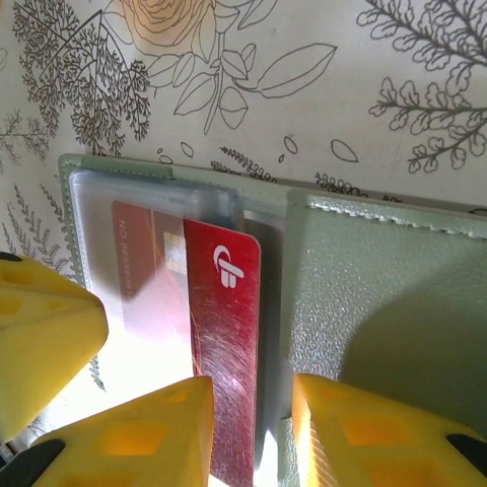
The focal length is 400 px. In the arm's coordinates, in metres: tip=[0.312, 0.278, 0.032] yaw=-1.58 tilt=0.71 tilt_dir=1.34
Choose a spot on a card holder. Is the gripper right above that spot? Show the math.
Card holder: at (433, 309)
Where the gripper would land: (283, 369)
Offset right in the image ≈ 0.034 m
Offset up in the image ≈ 0.026 m
Image right, in the arm's axes = (cos(yaw), sin(yaw)) = (cos(-1.58), sin(-1.58)) = (-0.009, -1.000)
Image up, in the arm's axes = (-sin(yaw), cos(yaw)) = (1.000, -0.009)
Move = offset right × image right + offset up × image up = 0.034 × (-0.009, -1.000) + 0.026 × (1.000, -0.009) = (0.026, -0.034) m
New position = tip + move = (0.312, 0.278) + (0.026, -0.034) = (0.338, 0.244) m
Length of the move = √(0.026² + (-0.034)²) = 0.043 m
Lined up (within 0.02 m)? 0.043 ≥ 0.02, so no
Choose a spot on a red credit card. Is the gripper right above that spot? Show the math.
Red credit card: at (223, 258)
Where the gripper would land: (283, 369)
Offset right in the image ≈ -0.011 m
Offset up in the image ≈ 0.030 m
Image right, in the arm's axes = (cos(yaw), sin(yaw)) = (cos(-1.58), sin(-1.58)) = (-0.009, -1.000)
Image up, in the arm's axes = (-sin(yaw), cos(yaw)) = (1.000, -0.009)
Move = offset right × image right + offset up × image up = -0.011 × (-0.009, -1.000) + 0.030 × (1.000, -0.009) = (0.030, 0.011) m
New position = tip + move = (0.312, 0.278) + (0.030, 0.011) = (0.342, 0.289) m
Length of the move = √(0.030² + 0.011²) = 0.032 m
Lined up (within 0.02 m)? 0.032 ≥ 0.02, so no
